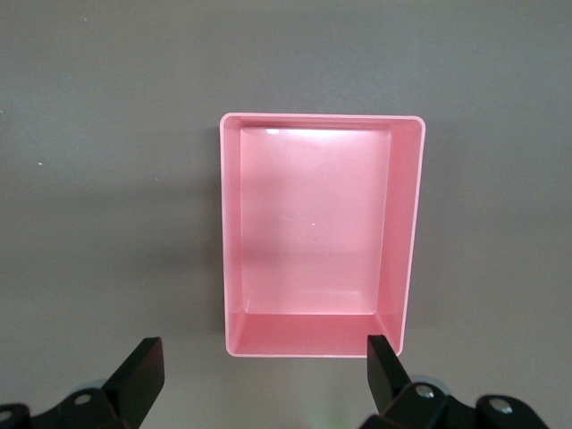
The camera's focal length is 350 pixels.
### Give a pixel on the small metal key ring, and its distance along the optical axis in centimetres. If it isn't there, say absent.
absent

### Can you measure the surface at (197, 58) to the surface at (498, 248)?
Around 53.1 cm

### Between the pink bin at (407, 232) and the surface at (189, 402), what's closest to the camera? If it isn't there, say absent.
The pink bin at (407, 232)

